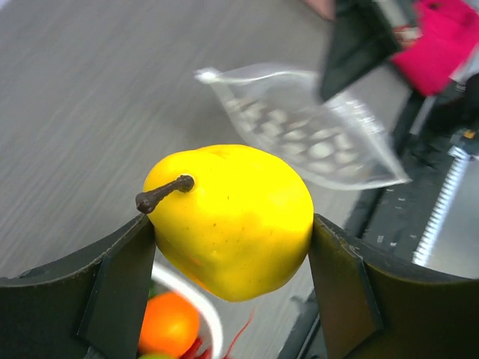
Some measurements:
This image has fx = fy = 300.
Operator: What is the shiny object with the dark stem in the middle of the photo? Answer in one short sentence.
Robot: It is a yellow fruit that looks like a pear.
Operator: Edge to edge, how wide is the pear @ column 233, row 217? Give it in meters. Just the number.
Robot: 0.08
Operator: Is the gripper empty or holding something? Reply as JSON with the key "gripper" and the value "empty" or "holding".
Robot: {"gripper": "holding"}
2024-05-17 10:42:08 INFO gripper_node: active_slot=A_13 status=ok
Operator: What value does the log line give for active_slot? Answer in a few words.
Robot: A_13
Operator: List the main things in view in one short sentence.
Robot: There is a yellow fruit, a see-through item with pale round spots, a white-rimmed container with orange and green items, and something bright pink on a grey surface.
